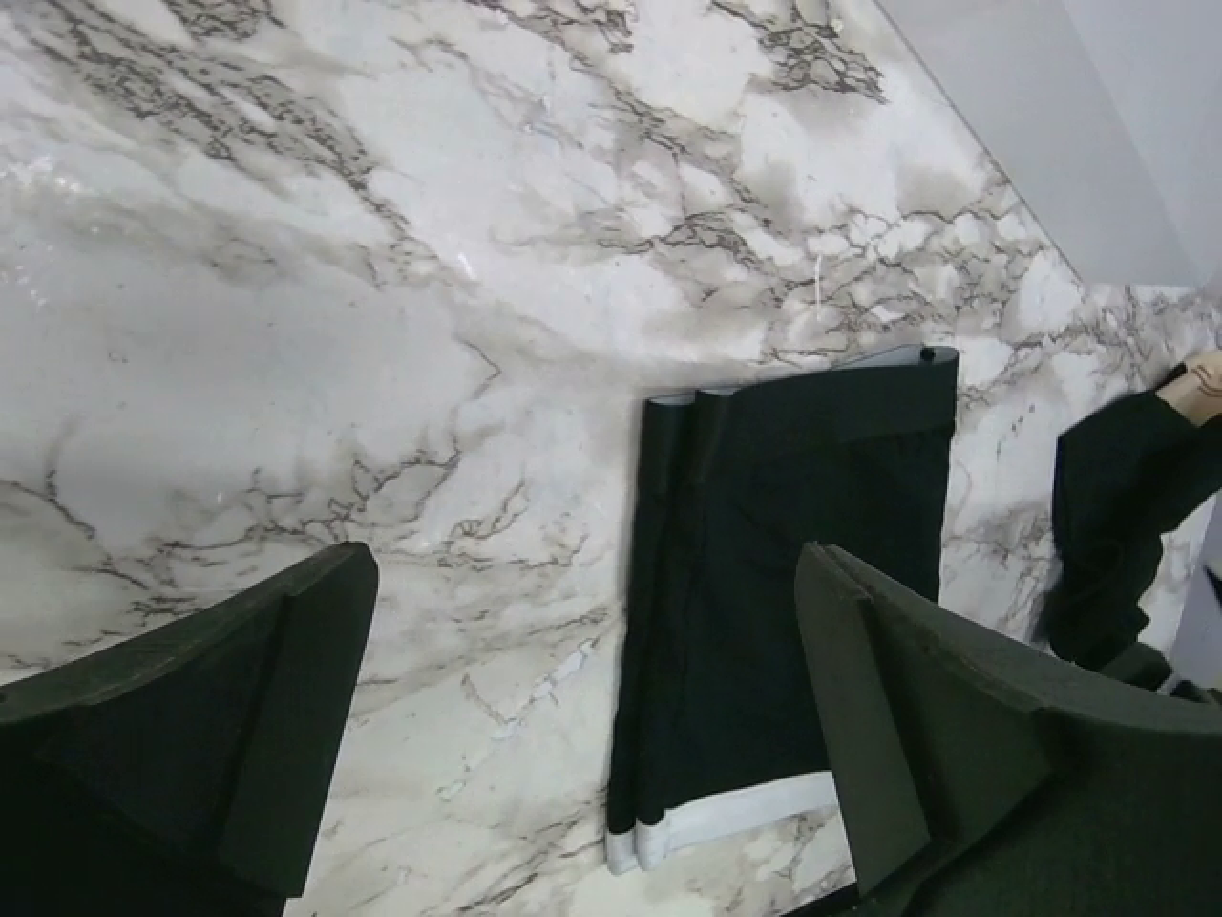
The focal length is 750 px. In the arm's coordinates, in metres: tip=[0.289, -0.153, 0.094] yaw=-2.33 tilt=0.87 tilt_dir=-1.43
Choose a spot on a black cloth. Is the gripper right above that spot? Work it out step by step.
Black cloth: at (753, 472)
Spot straight below the gripper: (424, 482)
Error right in the picture ≈ 0.119 m
Error up in the picture ≈ -0.012 m
Picture right, in the arm's axes = (cos(yaw), sin(yaw)) = (cos(-2.33), sin(-2.33)) = (-0.688, -0.725)
Picture up, in the arm's axes = (-sin(yaw), cos(yaw)) = (0.725, -0.688)
Move = error right * picture right + error up * picture up = 0.119 * (-0.688, -0.725) + (-0.012) * (0.725, -0.688) = (-0.091, -0.078) m
New position = tip + move = (0.289, -0.153) + (-0.091, -0.078) = (0.198, -0.231) m
Length of the move = sqrt((-0.091)^2 + (-0.078)^2) = 0.120 m
Lined up (within 0.02 m)? 0.120 >= 0.02, so no
